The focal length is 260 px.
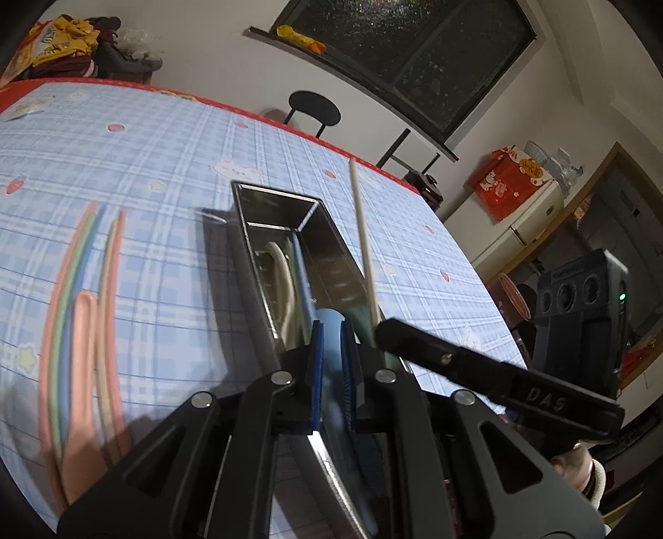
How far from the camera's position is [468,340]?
1.071 ft

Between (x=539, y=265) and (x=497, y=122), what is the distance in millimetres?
2261

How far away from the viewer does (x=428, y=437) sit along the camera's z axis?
51 millimetres

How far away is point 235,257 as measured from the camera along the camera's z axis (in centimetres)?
19.0

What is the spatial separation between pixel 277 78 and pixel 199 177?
3.422ft

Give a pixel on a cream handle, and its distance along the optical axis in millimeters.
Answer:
(281, 265), 194 millimeters

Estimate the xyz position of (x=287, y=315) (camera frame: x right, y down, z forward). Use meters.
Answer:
(-0.030, 0.033, 0.169)

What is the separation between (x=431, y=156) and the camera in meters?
1.53

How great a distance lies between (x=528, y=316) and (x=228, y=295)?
1206 millimetres

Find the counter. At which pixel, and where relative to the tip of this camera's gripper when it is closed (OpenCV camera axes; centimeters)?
(165, 145), offset (-19.8, -17.9, 10.4)

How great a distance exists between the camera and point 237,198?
18.2 cm

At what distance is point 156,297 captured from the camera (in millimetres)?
137

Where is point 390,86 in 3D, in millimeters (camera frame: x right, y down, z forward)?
(349, -1054, 1198)

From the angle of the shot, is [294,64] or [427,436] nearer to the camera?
[427,436]

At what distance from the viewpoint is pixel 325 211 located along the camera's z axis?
24.2 cm

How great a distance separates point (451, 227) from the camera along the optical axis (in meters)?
1.84

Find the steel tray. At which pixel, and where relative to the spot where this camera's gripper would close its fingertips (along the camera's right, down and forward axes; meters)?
[319, 232], offset (-0.012, -0.067, 0.115)

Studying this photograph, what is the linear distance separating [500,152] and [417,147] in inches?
29.27

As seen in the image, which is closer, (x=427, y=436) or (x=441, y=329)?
(x=427, y=436)

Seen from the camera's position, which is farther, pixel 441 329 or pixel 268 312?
pixel 441 329

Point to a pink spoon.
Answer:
(85, 332)
